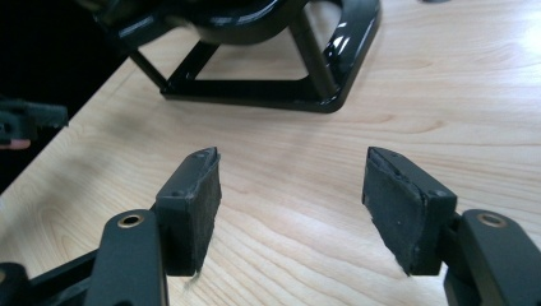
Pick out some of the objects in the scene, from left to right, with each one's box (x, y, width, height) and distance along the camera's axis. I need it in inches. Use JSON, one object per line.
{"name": "black metal stand", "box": [0, 148, 221, 158], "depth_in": 2.7}
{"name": "black metal stand", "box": [129, 0, 251, 112], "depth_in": 8.8}
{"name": "black metal stand", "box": [364, 148, 177, 158], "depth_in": 2.6}

